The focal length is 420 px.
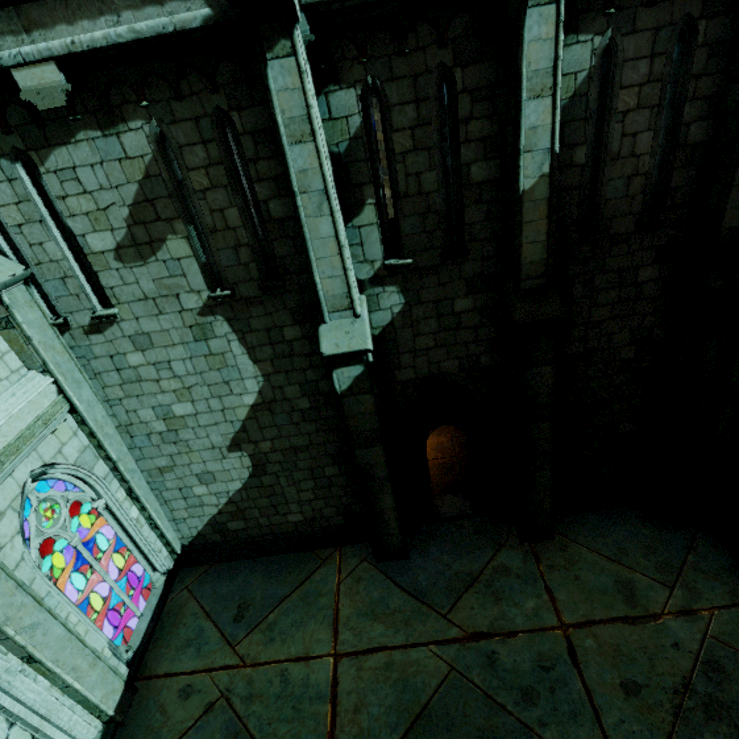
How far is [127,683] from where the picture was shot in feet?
25.3

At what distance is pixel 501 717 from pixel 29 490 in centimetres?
852

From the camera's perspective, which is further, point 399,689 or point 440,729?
point 399,689

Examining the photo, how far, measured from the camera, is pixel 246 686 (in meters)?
7.63

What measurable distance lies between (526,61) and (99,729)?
488 inches

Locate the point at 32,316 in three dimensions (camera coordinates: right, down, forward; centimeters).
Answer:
(-559, -86, 724)

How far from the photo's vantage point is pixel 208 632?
8.65 meters

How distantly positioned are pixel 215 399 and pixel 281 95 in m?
5.33

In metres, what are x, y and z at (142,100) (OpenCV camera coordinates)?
(-3.06, -3.63, 5.96)

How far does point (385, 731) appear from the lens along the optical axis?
6.65 m

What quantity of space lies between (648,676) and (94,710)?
30.8ft

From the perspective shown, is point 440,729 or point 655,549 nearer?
point 440,729

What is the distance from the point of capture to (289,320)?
25.1ft

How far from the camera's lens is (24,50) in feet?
18.2

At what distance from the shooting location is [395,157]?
20.9ft

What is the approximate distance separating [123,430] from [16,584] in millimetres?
3186

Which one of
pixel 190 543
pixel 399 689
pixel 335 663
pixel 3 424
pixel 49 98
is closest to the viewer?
pixel 49 98

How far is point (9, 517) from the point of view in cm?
646

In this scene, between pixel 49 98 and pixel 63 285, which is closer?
pixel 49 98

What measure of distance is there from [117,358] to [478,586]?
328 inches

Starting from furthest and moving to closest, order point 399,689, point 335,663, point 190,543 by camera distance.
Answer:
point 190,543, point 335,663, point 399,689

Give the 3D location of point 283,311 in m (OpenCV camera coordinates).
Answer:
(-1.51, -1.02, 7.59)

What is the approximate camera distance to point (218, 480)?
30.5ft
